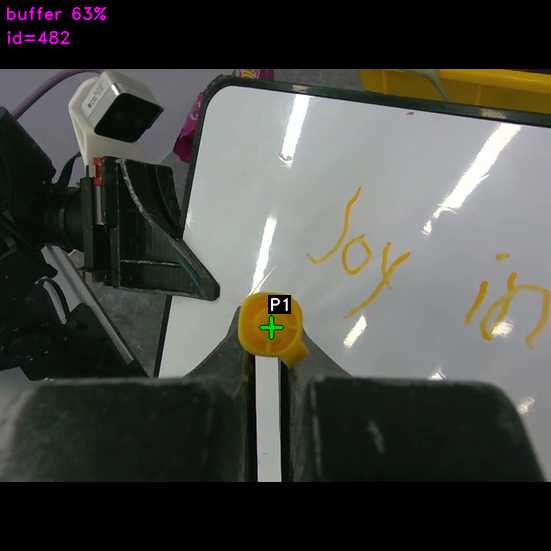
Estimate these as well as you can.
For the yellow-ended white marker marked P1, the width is 16 mm.
